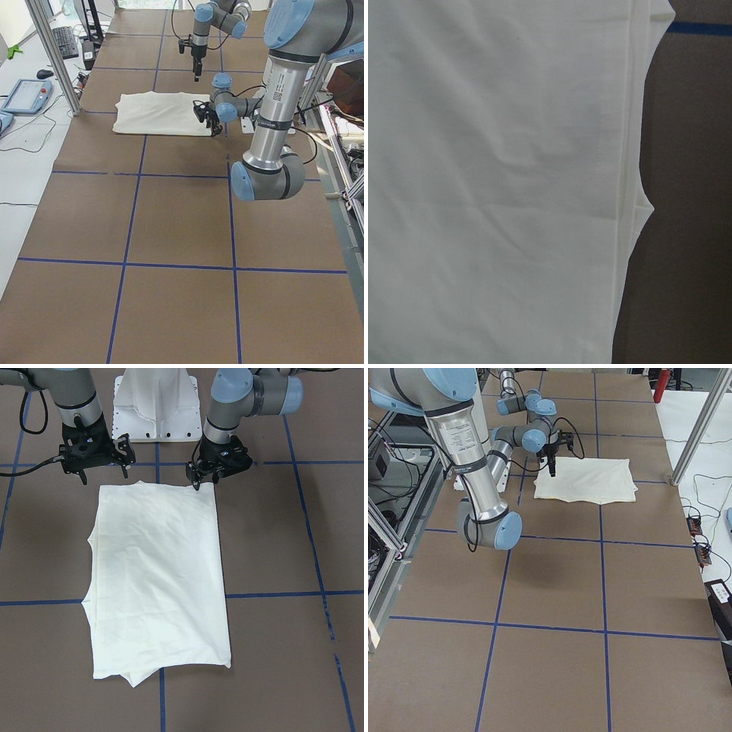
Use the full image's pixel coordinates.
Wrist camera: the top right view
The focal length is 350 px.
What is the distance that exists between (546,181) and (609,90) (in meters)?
0.093

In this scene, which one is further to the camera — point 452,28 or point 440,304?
point 452,28

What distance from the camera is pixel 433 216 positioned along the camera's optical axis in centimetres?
29.3

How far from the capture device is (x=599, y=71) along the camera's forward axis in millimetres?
299

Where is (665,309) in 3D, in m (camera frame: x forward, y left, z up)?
(0.284, -0.091, -0.101)

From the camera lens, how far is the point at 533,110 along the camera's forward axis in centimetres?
29.8

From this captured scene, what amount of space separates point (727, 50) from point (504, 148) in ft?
0.663

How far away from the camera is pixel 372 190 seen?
29.8 centimetres

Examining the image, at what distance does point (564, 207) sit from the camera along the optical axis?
291 mm

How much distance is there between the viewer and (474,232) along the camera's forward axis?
292mm

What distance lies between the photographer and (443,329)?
0.281 m

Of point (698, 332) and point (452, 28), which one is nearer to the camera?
point (698, 332)

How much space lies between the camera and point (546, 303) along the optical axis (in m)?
0.284

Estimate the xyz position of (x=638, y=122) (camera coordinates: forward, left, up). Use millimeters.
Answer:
(295, -73, 49)

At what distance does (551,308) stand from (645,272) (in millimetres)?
81

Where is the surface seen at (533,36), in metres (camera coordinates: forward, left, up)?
(0.303, 0.014, 0.127)

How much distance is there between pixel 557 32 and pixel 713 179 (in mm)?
179

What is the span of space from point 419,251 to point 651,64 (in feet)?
0.826

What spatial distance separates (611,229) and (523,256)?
0.075 meters

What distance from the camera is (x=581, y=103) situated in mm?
297
